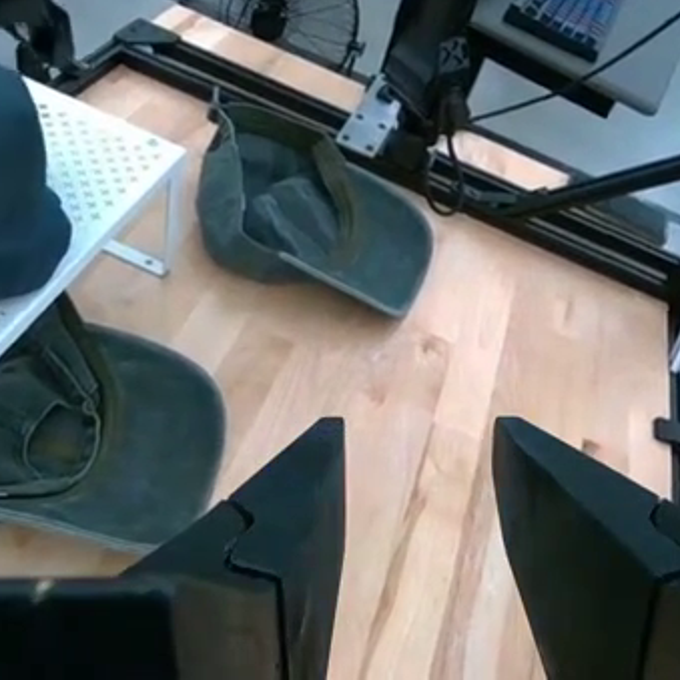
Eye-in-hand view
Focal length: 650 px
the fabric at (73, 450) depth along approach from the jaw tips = 0.305m
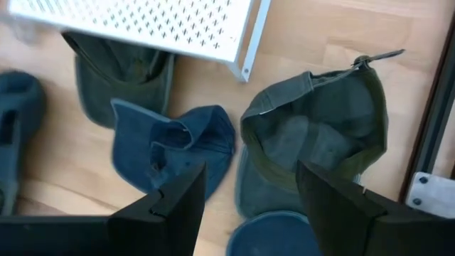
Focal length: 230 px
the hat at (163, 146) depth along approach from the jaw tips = 0.257m
